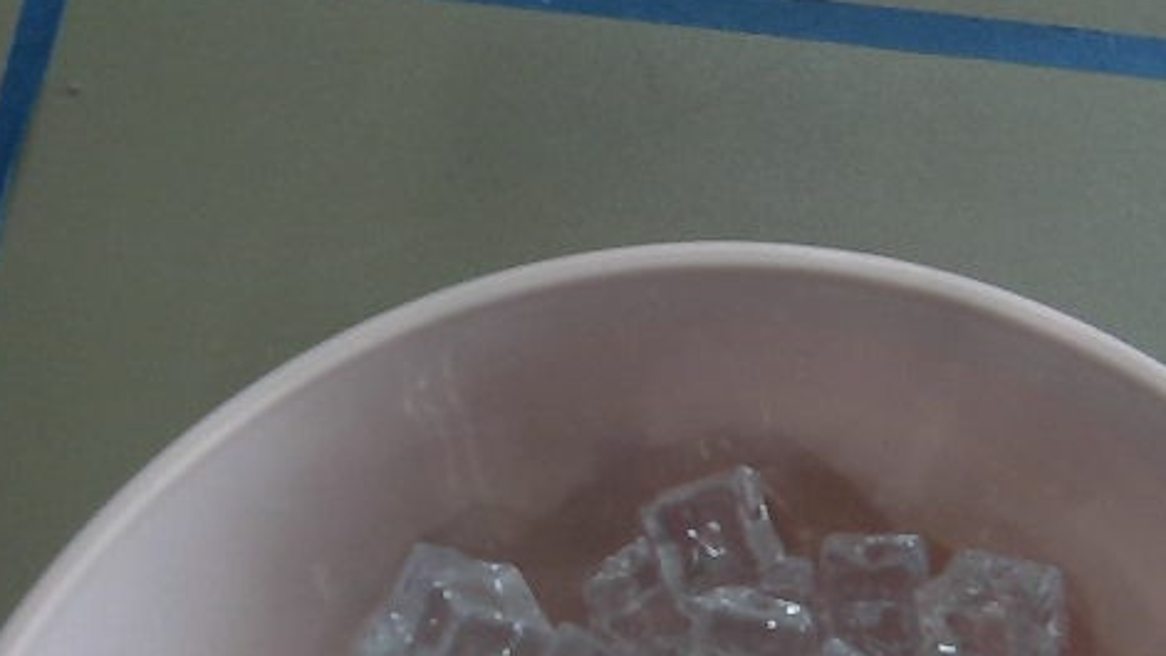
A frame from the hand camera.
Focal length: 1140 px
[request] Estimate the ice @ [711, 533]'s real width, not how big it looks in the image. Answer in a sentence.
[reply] I'd put it at 0.8 inches.
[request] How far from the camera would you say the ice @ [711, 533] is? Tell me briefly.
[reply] 7.9 inches from the camera.
